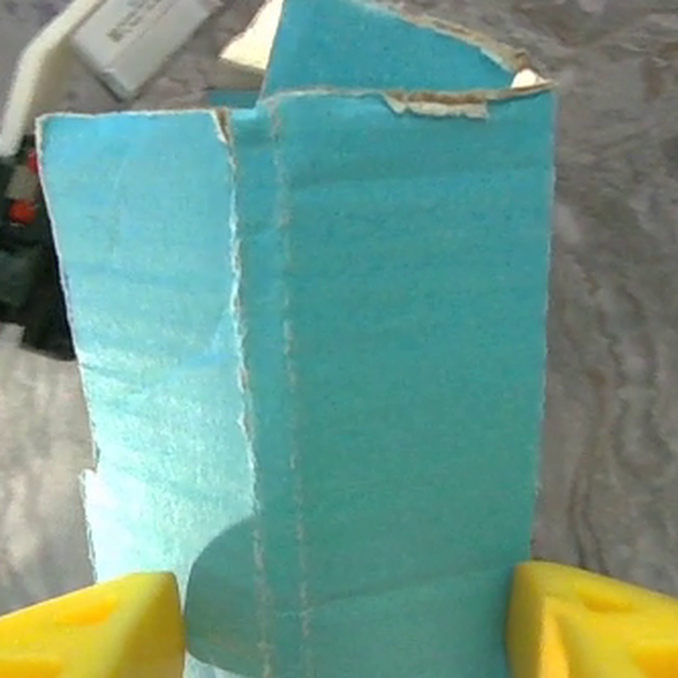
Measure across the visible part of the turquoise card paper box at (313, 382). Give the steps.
Physical size ≈ 5.5 cm
Endpoints: (84, 382), (543, 382)
Apparent size = 543 − 84 = 459 px
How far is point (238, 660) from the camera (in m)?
0.090
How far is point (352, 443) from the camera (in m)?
0.082
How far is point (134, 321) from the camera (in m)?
0.089
